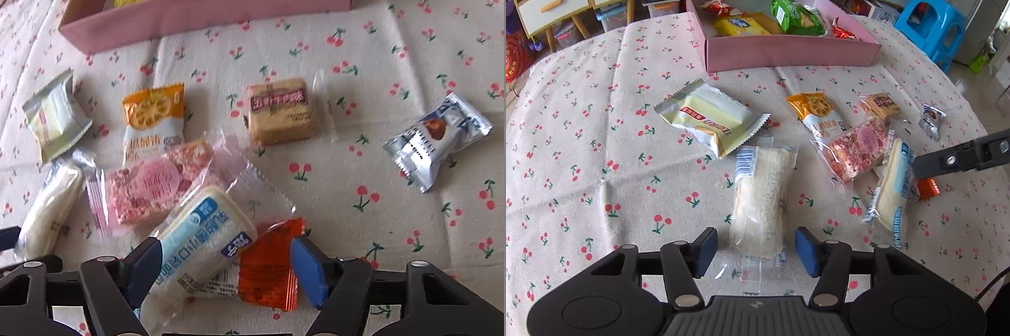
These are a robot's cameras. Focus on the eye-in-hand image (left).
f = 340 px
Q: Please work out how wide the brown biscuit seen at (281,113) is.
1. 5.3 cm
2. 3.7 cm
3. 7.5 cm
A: 2
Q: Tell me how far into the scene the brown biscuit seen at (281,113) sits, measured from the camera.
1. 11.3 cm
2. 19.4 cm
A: 2
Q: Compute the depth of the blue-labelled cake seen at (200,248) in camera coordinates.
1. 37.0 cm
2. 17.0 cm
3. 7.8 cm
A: 2
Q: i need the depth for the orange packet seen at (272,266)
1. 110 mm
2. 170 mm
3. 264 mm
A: 2
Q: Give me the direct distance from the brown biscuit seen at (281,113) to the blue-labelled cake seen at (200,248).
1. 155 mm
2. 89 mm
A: 2
